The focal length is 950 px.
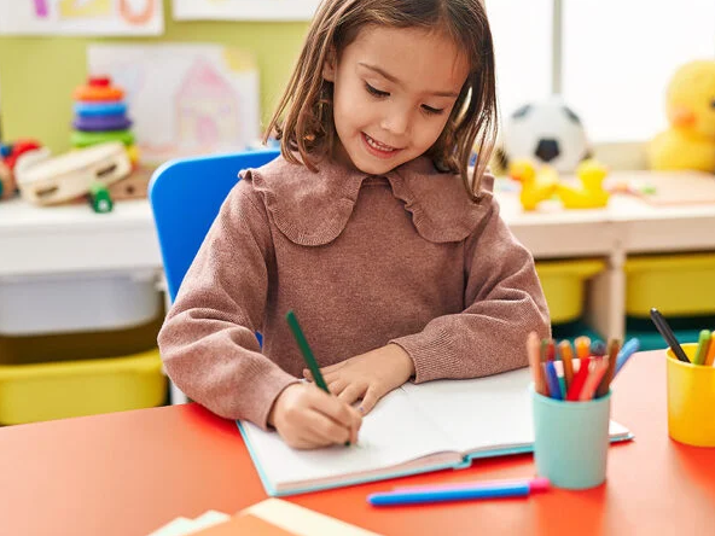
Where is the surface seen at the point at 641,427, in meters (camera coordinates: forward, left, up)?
(0.80, -0.24, -0.14)

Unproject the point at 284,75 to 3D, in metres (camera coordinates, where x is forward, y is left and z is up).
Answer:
(2.24, 0.17, 0.46)

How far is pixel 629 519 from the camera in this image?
0.66m

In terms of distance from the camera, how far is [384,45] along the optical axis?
0.97 metres

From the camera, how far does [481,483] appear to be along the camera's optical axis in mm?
704

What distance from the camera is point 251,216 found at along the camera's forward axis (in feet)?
3.34

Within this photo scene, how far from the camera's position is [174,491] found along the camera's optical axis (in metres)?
0.71

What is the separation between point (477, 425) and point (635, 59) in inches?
75.6

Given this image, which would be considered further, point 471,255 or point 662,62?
point 662,62

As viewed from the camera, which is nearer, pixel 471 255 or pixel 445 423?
pixel 445 423

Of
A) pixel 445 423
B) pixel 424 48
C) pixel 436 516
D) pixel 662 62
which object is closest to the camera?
pixel 436 516

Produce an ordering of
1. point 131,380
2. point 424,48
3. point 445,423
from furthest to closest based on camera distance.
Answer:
point 131,380 > point 424,48 > point 445,423

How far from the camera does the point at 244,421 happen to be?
83cm

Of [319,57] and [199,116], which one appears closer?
[319,57]

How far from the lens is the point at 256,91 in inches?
86.5

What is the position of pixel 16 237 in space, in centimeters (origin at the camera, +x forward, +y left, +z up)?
(182, 64, 6)

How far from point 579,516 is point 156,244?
1.34m

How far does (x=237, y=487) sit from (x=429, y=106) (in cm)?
47

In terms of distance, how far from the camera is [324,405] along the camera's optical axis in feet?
2.48

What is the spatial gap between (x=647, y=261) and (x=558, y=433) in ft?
4.46

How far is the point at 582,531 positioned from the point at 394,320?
0.44 m

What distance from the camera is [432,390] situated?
890 millimetres

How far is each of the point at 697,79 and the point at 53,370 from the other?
5.34ft
